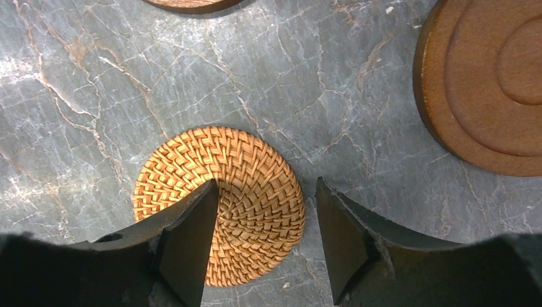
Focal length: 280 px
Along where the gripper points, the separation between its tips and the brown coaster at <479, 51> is 4 centimeters.
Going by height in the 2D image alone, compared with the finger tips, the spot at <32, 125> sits higher.
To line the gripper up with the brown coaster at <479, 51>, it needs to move 10 centimeters right.
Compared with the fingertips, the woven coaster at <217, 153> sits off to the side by 3 centimeters left.
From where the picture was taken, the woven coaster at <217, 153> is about 15 centimeters away.
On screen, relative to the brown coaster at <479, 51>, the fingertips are lower.
